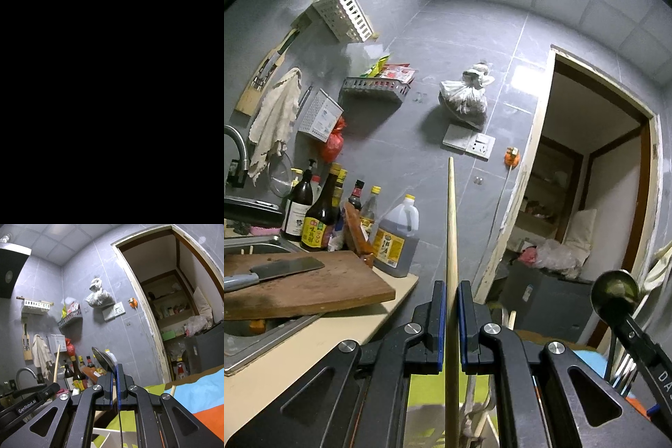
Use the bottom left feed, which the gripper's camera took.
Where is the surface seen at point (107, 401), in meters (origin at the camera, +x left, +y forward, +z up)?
(0.003, 0.066, -0.048)

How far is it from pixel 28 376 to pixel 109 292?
888 millimetres

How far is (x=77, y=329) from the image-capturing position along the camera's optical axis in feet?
3.121

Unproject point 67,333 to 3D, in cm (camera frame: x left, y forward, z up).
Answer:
(44.6, 100.2, 2.2)

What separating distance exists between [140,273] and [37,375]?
2.275 m

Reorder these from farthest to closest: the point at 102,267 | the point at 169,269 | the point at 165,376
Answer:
the point at 169,269 → the point at 102,267 → the point at 165,376

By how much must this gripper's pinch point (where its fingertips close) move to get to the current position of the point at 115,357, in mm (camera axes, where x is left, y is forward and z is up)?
(-26, 631, -114)

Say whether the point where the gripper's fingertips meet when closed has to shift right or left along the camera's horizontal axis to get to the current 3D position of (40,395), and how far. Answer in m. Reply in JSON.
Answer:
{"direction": "left", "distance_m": 0.099}

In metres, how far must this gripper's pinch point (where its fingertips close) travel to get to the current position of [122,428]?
0.227

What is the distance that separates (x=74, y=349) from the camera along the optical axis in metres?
0.909

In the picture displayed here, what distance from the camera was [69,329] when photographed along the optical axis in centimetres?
100.4

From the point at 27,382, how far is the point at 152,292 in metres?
2.268

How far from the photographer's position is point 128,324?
2.357 feet

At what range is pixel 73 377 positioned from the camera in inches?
28.02

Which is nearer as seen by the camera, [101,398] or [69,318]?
[101,398]

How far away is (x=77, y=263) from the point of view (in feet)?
3.304

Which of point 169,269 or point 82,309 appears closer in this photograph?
point 82,309

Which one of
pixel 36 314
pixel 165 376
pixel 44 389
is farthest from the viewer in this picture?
pixel 36 314

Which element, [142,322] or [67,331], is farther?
[67,331]

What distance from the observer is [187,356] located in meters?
1.184

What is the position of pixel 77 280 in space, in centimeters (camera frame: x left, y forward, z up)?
(37.4, 98.3, 60.1)

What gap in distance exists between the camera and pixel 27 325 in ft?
2.125

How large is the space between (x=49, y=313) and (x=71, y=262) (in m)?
0.782

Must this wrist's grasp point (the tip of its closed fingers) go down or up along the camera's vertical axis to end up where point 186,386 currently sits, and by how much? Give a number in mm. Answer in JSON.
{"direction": "down", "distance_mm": 138}

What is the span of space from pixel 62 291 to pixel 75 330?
0.568 metres

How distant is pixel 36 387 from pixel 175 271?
2.430 m

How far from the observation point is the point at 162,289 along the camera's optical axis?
5.766 ft
